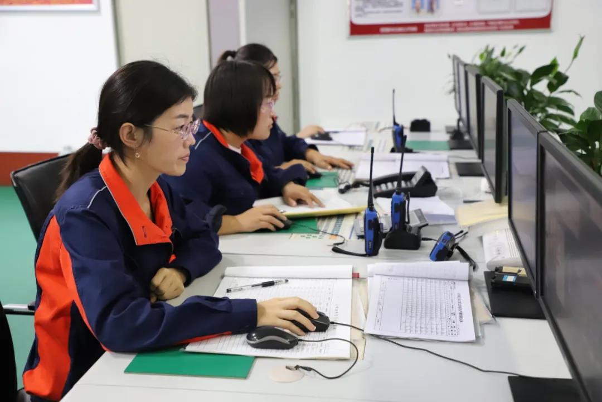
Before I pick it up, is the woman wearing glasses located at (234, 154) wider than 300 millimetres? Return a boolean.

true

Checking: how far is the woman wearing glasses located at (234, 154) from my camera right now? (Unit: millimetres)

2573

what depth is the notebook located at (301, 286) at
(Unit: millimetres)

1955

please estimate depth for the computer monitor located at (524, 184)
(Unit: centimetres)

179.7

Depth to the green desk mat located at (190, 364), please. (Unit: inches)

65.5

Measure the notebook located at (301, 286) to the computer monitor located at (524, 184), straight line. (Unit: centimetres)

50.4

